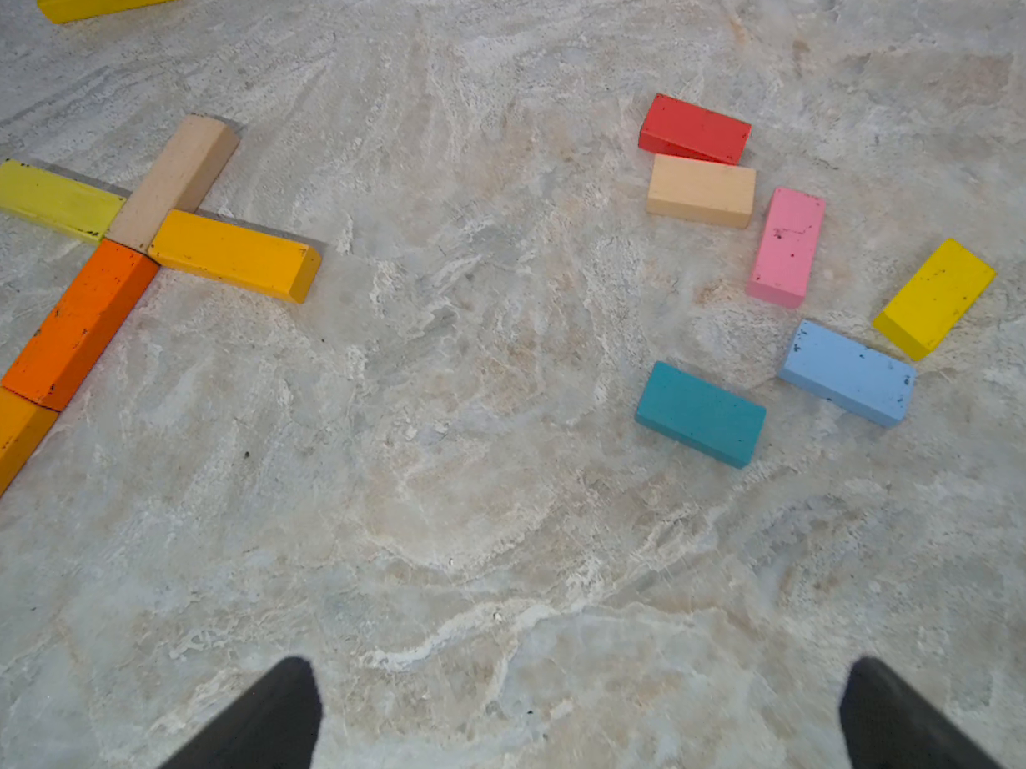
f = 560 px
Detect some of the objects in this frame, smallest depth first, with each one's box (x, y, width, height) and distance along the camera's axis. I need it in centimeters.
1. blue wooden block: [636, 362, 131, 106]; 28.2 cm
2. blue wooden block: [779, 320, 138, 106]; 28.6 cm
3. yellow wooden block: [873, 239, 123, 121]; 29.6 cm
4. orange wooden block: [3, 239, 155, 172]; 29.8 cm
5. pink wooden block: [746, 188, 80, 121]; 30.7 cm
6. yellow wooden block: [148, 211, 173, 93]; 31.4 cm
7. beige wooden block: [646, 154, 110, 74]; 32.5 cm
8. beige wooden block: [105, 115, 134, 139]; 33.6 cm
9. red wooden block: [638, 94, 114, 71]; 34.1 cm

